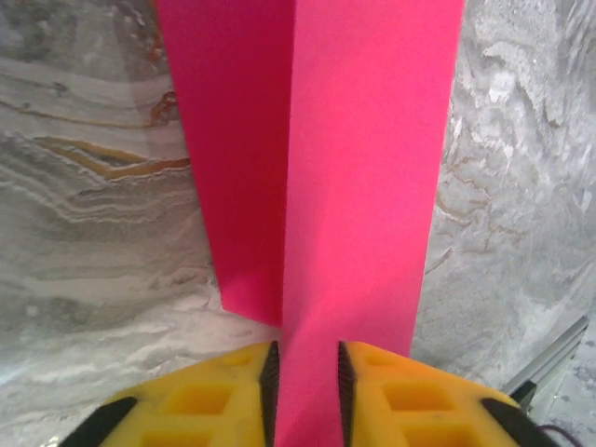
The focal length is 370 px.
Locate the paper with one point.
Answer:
[363, 140]

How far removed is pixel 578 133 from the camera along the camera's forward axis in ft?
0.863

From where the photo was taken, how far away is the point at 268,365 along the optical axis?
7.9 centimetres

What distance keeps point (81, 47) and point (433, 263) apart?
0.176m

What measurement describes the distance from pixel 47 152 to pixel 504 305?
318mm

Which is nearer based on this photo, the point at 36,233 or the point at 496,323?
the point at 36,233

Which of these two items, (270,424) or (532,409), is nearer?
(270,424)

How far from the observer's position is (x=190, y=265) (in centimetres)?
10.5

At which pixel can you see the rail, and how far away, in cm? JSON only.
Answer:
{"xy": [549, 358], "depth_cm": 48.9}

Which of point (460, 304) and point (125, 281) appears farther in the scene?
point (460, 304)

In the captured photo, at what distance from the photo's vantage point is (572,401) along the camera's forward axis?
61.9 centimetres

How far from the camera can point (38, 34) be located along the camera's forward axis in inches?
2.68

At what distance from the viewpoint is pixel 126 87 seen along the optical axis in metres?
0.080

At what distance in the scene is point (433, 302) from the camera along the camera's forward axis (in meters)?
0.211

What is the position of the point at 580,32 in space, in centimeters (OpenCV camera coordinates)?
(16.0, -11.1, 20.9)

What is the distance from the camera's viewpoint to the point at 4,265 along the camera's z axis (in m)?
0.077

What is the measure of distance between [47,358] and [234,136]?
0.071 m

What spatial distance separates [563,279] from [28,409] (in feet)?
1.495

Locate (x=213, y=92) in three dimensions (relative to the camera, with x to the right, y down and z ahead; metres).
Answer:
(-0.020, -0.029, 0.082)
